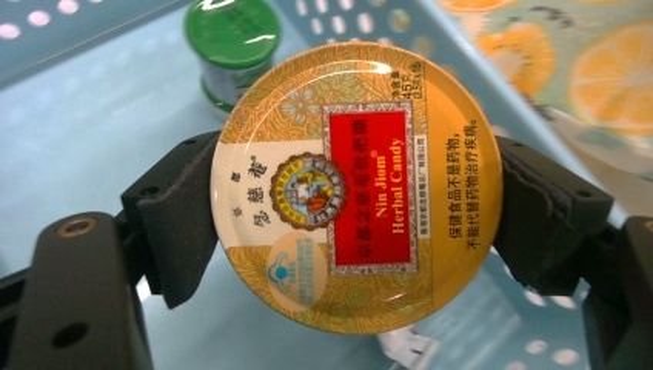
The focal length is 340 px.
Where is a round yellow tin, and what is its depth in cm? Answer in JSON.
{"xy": [358, 188], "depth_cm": 7.2}
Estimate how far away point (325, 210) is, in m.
0.072
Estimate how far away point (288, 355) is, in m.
0.158
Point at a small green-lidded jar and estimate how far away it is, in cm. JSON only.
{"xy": [231, 39], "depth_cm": 13.6}
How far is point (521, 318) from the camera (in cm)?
17.1
